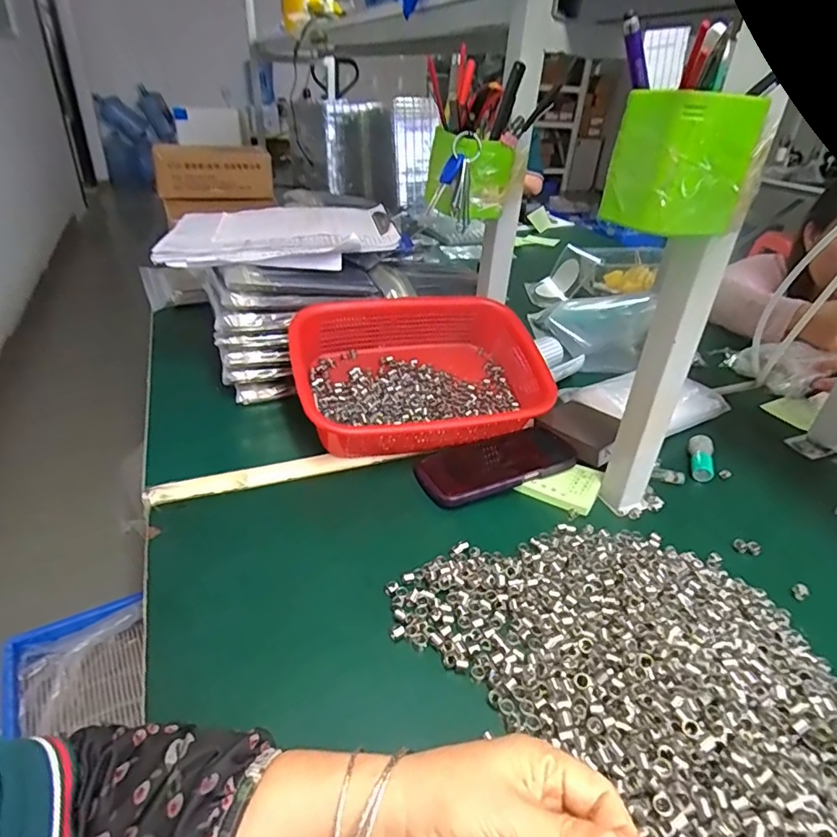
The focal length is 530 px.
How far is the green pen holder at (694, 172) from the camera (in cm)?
35.5
